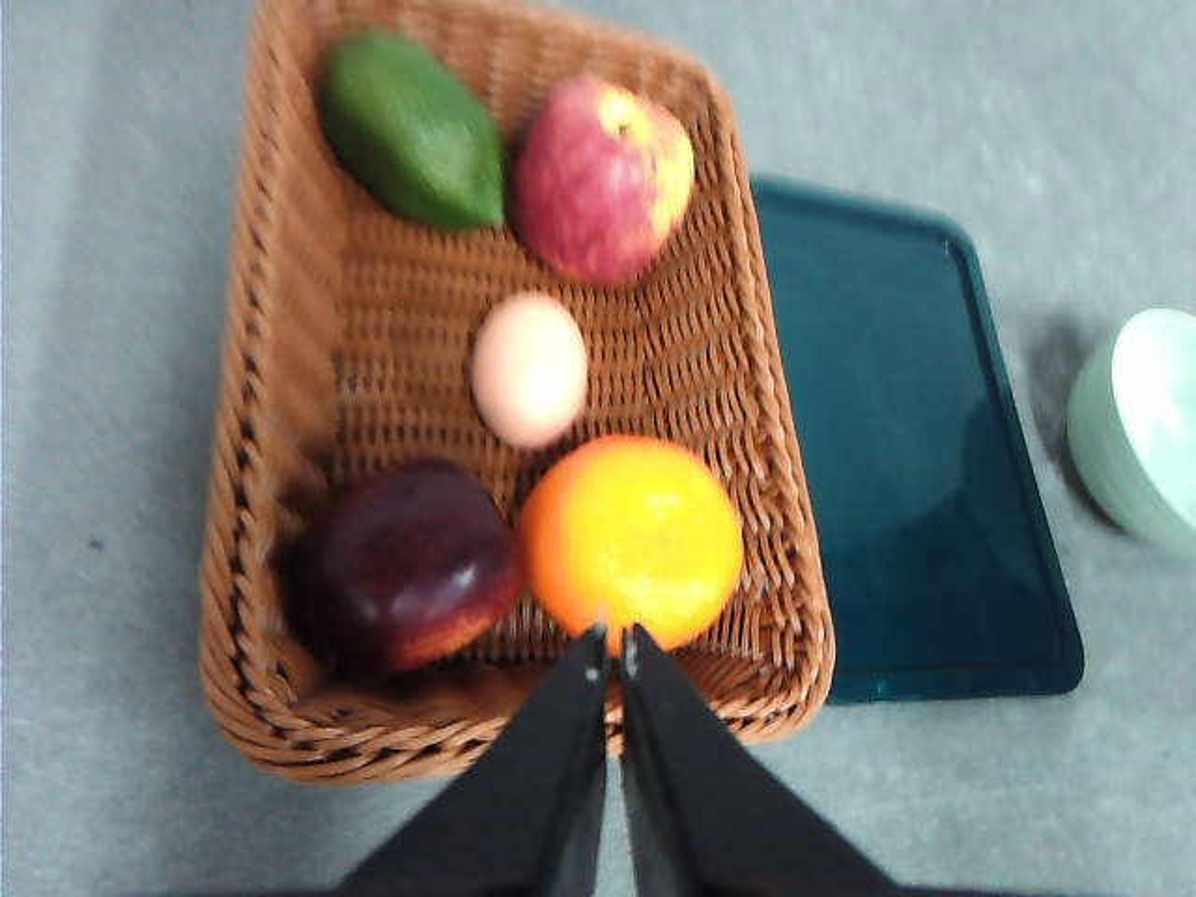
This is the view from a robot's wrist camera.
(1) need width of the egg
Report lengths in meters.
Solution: 0.043 metres
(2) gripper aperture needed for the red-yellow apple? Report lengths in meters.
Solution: 0.069 metres
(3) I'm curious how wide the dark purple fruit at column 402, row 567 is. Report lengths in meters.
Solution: 0.068 metres
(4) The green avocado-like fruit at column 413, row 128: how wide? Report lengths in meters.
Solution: 0.056 metres
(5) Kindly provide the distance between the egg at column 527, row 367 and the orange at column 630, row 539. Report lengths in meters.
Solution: 0.078 metres
